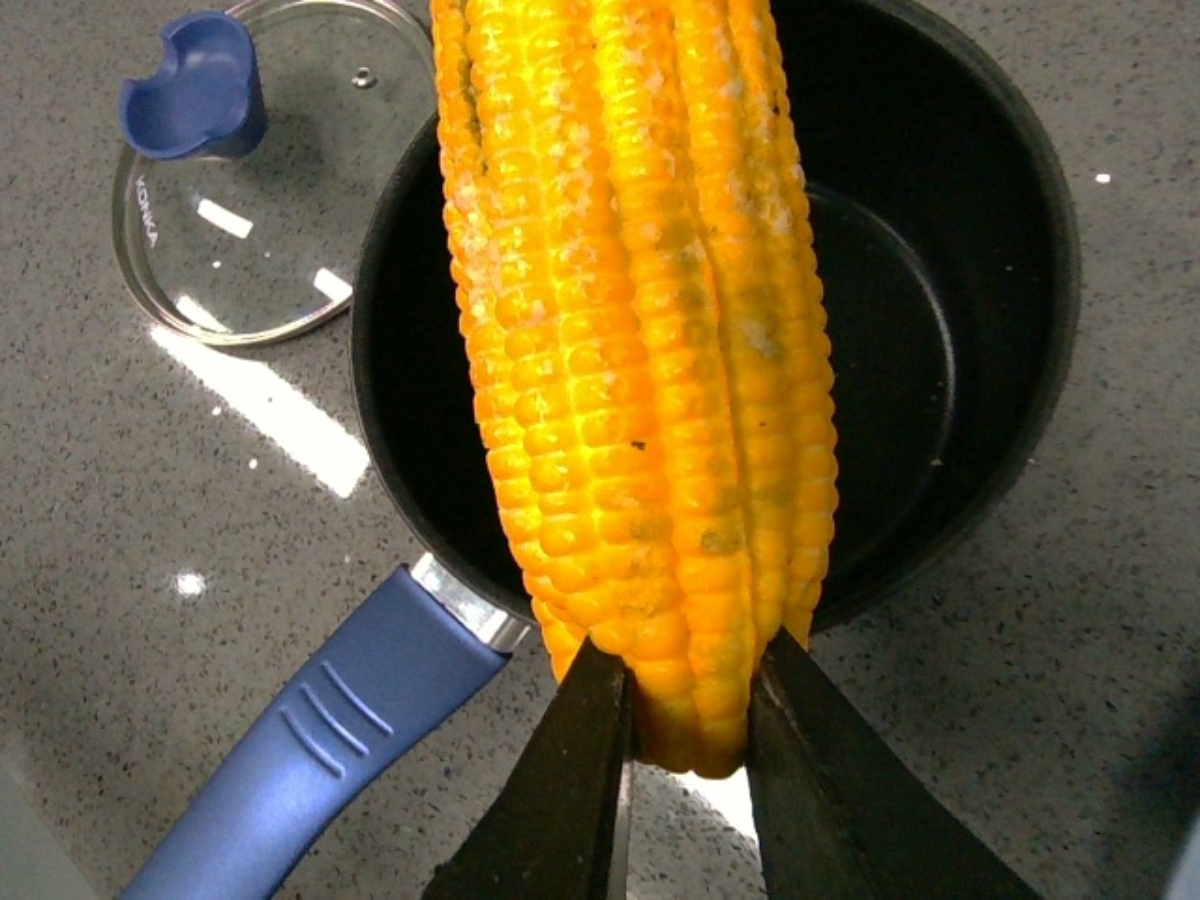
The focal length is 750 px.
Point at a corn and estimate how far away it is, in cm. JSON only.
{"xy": [634, 272], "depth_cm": 8.6}
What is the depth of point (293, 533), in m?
0.283
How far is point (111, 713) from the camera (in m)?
0.290
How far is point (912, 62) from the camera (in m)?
0.178
